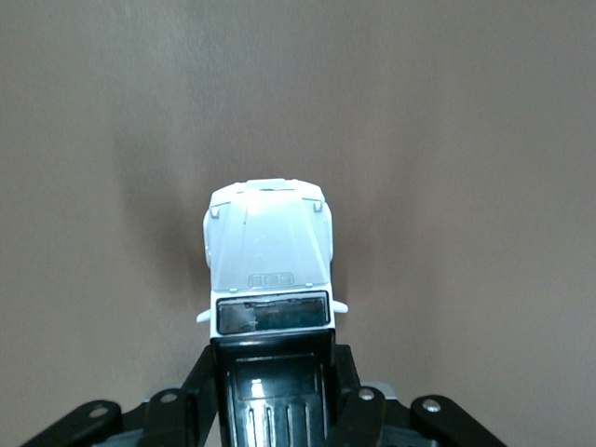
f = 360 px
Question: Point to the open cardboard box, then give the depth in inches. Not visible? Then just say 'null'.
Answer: null

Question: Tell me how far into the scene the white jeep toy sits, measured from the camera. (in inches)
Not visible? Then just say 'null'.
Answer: 5.1

